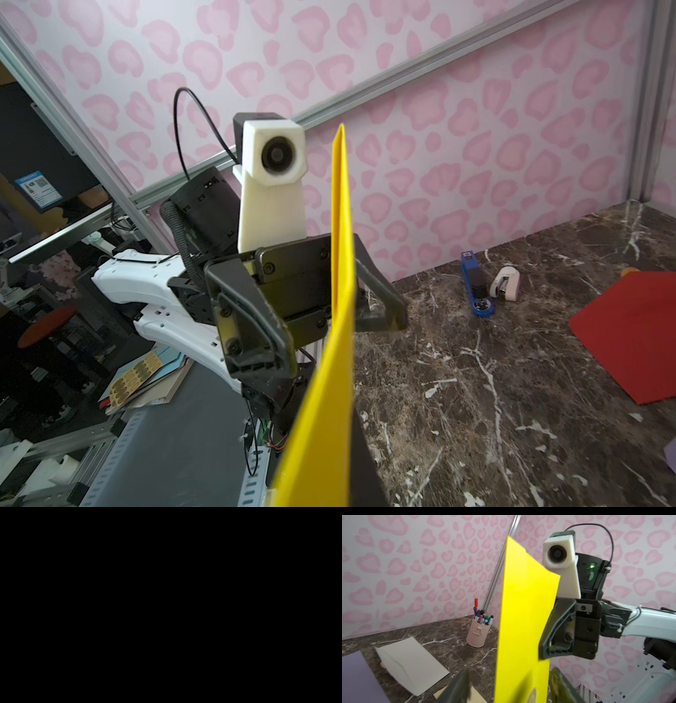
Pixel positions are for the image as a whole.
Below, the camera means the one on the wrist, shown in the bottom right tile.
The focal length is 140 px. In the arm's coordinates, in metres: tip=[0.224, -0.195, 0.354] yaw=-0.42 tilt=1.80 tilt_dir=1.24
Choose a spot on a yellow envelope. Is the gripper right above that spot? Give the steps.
Yellow envelope: at (525, 611)
Spot straight below the gripper: (509, 674)
Gap right in the image ≈ -0.005 m, ignoring height (the point only appears right of the landing spot because of the viewpoint)
Gap up in the image ≈ 0.007 m
Image right, in the arm's axes = (cos(yaw), sin(yaw)) = (cos(-0.42), sin(-0.42)) = (0.913, -0.408)
Image up, in the arm's axes = (-sin(yaw), cos(yaw)) = (0.408, 0.913)
Move = gap right * image right + gap up * image up = -0.005 * (0.913, -0.408) + 0.007 * (0.408, 0.913) = (-0.002, 0.008) m
Target = tip + move = (0.224, -0.195) + (-0.002, 0.008) = (0.222, -0.187) m
Length of the move = sqrt((-0.002)^2 + 0.008^2) = 0.008 m
Lined up (within 0.02 m)? 0.008 < 0.02, so yes
